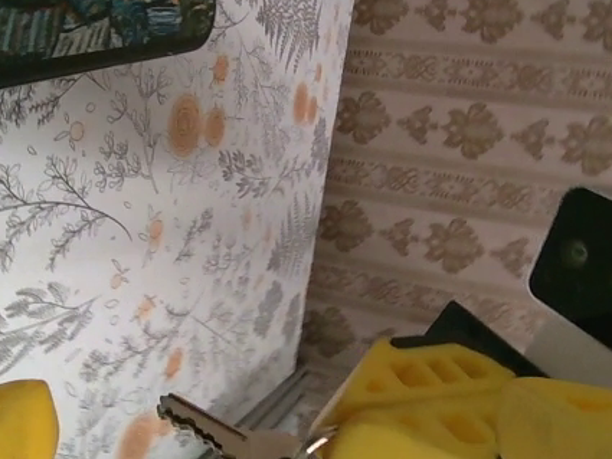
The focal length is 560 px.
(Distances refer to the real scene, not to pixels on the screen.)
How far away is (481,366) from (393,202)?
0.553m

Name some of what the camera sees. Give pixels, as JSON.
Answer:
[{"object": "silver key", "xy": [232, 445]}]

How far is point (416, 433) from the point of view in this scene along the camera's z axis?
0.422ft

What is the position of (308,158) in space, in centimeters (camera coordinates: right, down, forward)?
(0.3, -7.5, 59.4)

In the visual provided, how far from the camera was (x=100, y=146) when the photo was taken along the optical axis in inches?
10.51

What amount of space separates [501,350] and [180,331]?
251mm

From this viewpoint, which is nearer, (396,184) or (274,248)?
(274,248)

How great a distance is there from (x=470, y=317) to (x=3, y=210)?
0.184m

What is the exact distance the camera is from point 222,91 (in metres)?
0.378

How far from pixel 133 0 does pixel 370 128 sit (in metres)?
0.596

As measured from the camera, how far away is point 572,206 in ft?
0.589

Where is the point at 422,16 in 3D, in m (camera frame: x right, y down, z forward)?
(0.146, -0.266, 0.690)

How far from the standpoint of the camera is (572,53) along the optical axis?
0.643 metres

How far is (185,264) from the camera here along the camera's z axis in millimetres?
375

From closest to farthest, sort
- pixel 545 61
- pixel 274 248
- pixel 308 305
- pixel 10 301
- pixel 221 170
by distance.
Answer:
1. pixel 10 301
2. pixel 221 170
3. pixel 274 248
4. pixel 545 61
5. pixel 308 305

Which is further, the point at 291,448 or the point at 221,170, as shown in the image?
the point at 221,170

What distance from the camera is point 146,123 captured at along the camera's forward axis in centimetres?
30.0

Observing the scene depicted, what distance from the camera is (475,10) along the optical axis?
0.671 metres
